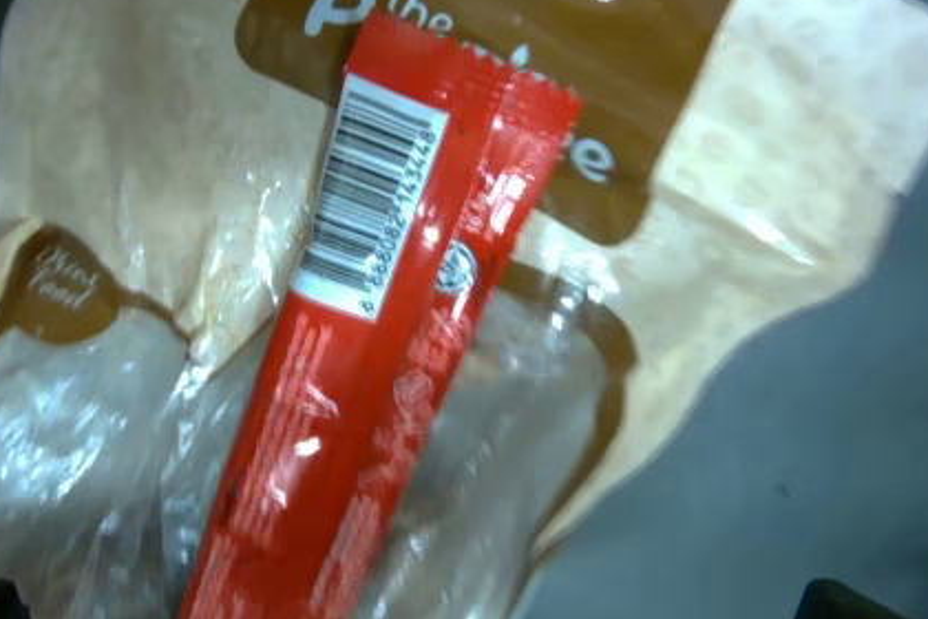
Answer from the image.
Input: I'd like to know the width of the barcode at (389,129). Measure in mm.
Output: 16 mm
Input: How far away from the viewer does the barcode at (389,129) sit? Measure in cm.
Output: 11.5 cm
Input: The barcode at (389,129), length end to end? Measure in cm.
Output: 3.5 cm
